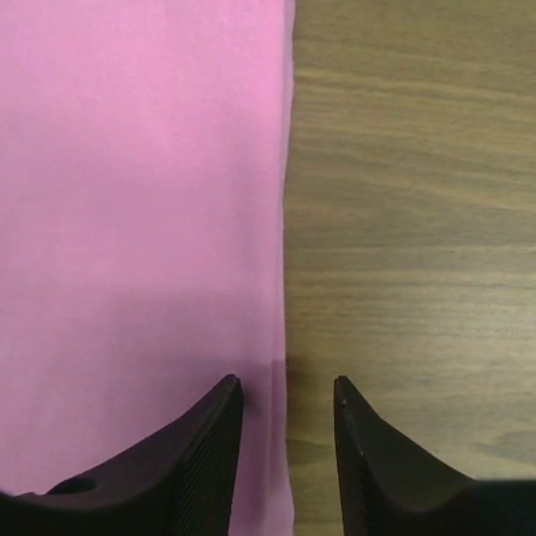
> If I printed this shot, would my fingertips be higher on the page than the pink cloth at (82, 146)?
no
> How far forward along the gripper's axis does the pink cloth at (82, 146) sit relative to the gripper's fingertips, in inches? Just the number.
2.1
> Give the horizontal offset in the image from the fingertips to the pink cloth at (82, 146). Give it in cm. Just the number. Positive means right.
-5.8
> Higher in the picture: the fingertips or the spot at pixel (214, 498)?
the fingertips
